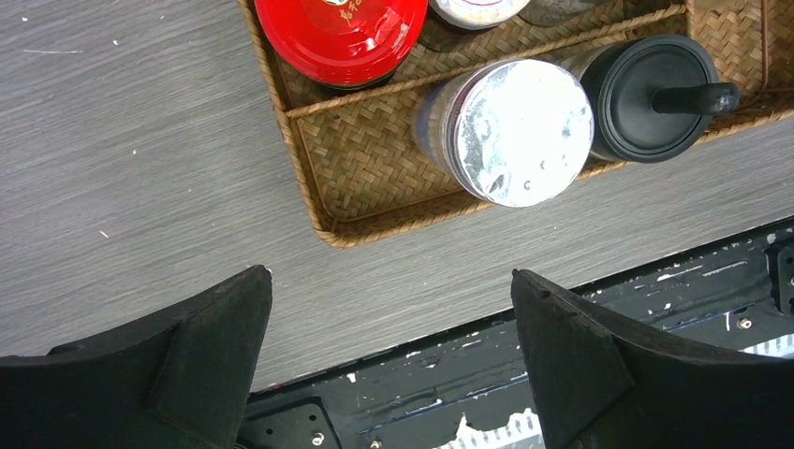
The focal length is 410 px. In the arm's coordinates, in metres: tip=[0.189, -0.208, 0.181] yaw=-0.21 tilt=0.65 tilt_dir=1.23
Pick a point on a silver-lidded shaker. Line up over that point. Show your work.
Silver-lidded shaker: at (523, 130)
Where the gripper would land: (373, 202)
Offset right in the picture: about 0.052 m
Offset up in the picture: about 0.052 m
Picture right, in the arm's axes = (cos(yaw), sin(yaw)) = (cos(-0.21), sin(-0.21)) = (0.978, -0.208)
Picture up, in the arm's axes = (-sin(yaw), cos(yaw)) = (0.208, 0.978)
Move = offset right * picture right + offset up * picture up = 0.052 * (0.978, -0.208) + 0.052 * (0.208, 0.978) = (0.062, 0.040) m
New position = tip + move = (0.189, -0.208) + (0.062, 0.040) = (0.251, -0.168) m
Distance to move = sqrt(0.062^2 + 0.040^2) = 0.074 m
Lined up before moving (within 0.02 m)? 0.074 >= 0.02, so no
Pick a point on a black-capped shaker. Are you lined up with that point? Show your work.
Black-capped shaker: at (655, 98)
Where the gripper would land: (373, 202)
Offset right in the picture: about 0.132 m
Offset up in the picture: about 0.067 m
Picture right, in the arm's axes = (cos(yaw), sin(yaw)) = (cos(-0.21), sin(-0.21)) = (0.978, -0.208)
Picture up, in the arm's axes = (-sin(yaw), cos(yaw)) = (0.208, 0.978)
Move = offset right * picture right + offset up * picture up = 0.132 * (0.978, -0.208) + 0.067 * (0.208, 0.978) = (0.143, 0.038) m
New position = tip + move = (0.189, -0.208) + (0.143, 0.038) = (0.332, -0.170) m
Distance to move = sqrt(0.143^2 + 0.038^2) = 0.148 m
Lined up (within 0.02 m)? 0.148 >= 0.02, so no
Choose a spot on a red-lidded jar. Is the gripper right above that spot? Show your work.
Red-lidded jar: at (340, 33)
Where the gripper would land: (373, 202)
Offset right in the picture: about -0.016 m
Offset up in the picture: about 0.088 m
Picture right, in the arm's axes = (cos(yaw), sin(yaw)) = (cos(-0.21), sin(-0.21)) = (0.978, -0.208)
Picture up, in the arm's axes = (-sin(yaw), cos(yaw)) = (0.208, 0.978)
Move = offset right * picture right + offset up * picture up = -0.016 * (0.978, -0.208) + 0.088 * (0.208, 0.978) = (0.003, 0.089) m
New position = tip + move = (0.189, -0.208) + (0.003, 0.089) = (0.192, -0.119) m
Distance to move = sqrt(0.003^2 + 0.089^2) = 0.089 m
Lined up (within 0.02 m)? 0.089 >= 0.02, so no
